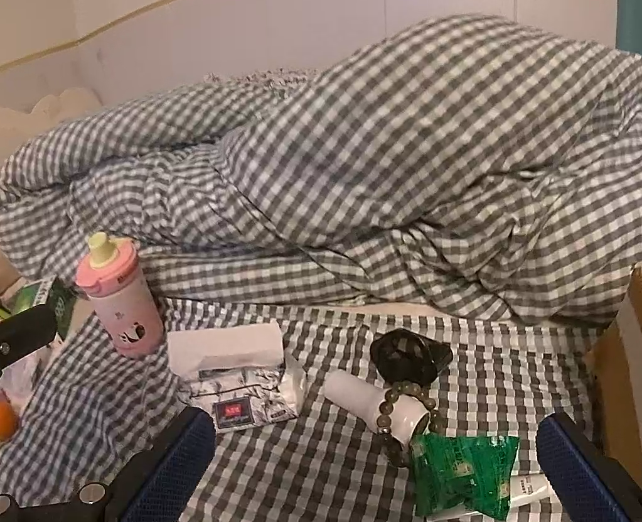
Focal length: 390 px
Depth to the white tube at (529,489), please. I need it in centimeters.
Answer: 22.7cm or so.
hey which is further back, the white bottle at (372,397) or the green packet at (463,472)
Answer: Probably the white bottle.
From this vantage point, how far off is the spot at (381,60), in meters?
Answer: 0.347m or so.
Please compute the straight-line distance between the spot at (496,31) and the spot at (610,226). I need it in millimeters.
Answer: Roughly 242mm in a straight line.
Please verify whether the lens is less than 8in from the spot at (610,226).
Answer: nope
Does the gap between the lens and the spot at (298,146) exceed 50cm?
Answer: nope
